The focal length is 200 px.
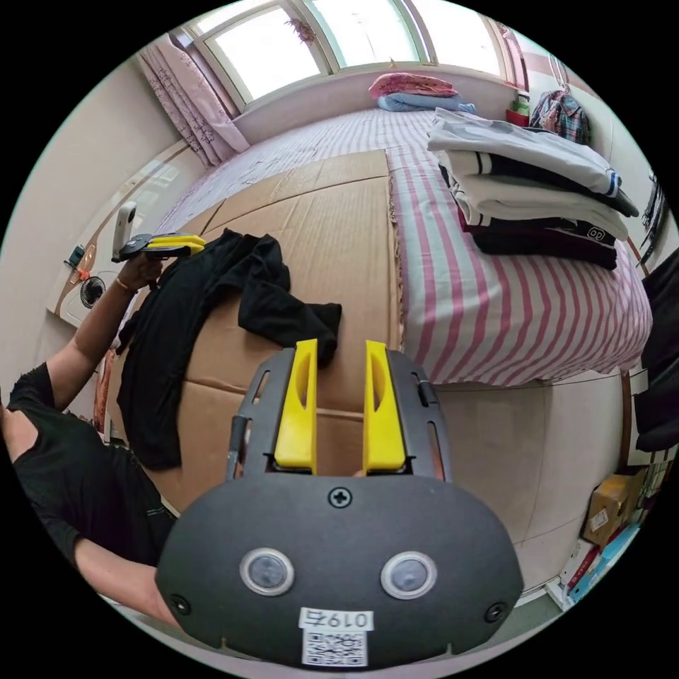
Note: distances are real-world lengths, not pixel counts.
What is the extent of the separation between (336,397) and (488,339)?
20.9cm

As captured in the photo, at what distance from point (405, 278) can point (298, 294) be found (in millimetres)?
146

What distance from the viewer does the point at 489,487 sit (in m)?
0.493

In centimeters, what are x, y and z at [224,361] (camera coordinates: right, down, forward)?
(-17.2, 2.6, 26.2)

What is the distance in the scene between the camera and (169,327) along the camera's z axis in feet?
1.155

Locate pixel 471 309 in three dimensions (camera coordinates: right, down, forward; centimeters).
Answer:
(16.0, -4.3, 21.4)

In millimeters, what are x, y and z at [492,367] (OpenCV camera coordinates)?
(259, 40, 283)

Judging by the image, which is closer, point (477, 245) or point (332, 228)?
point (477, 245)

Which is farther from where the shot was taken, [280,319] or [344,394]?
[280,319]

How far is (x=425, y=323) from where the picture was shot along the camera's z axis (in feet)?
0.767

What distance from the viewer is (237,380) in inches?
9.56

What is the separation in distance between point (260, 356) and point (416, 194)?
415 millimetres

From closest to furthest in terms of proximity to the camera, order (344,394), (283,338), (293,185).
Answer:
(344,394), (283,338), (293,185)

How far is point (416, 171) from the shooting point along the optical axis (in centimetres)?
34.8

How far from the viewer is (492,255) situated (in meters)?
0.225

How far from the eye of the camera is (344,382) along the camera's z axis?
0.650 feet

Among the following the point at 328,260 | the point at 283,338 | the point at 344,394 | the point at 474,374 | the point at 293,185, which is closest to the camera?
the point at 344,394

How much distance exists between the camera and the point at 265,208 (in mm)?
427

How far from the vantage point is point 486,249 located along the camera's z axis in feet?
0.740

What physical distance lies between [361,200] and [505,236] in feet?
0.836

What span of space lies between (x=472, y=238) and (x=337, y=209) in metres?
0.244

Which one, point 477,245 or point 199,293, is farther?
point 199,293

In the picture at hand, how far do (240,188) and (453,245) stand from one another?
3.133 ft
